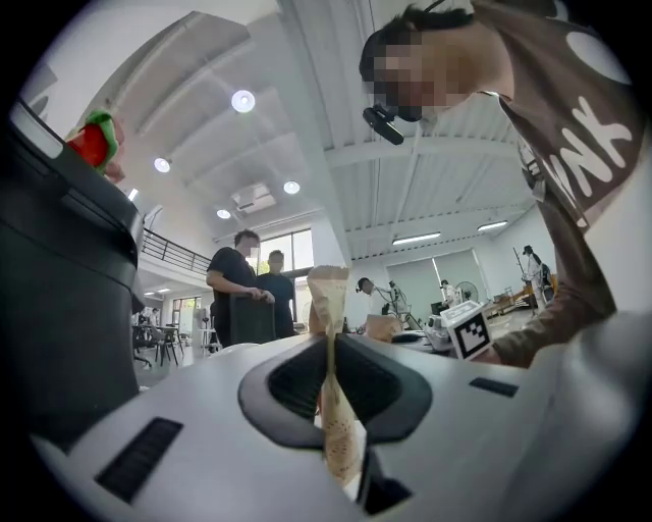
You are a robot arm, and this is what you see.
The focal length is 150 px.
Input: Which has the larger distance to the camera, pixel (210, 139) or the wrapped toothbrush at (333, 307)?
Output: pixel (210, 139)
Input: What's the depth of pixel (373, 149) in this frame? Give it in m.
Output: 1.445 metres
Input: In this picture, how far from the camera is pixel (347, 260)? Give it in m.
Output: 4.279 metres
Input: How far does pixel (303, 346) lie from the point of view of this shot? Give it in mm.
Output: 85 millimetres
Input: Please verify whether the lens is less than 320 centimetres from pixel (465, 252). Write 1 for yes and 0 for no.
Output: 0
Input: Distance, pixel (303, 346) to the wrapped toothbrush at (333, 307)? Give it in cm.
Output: 3.5 centimetres
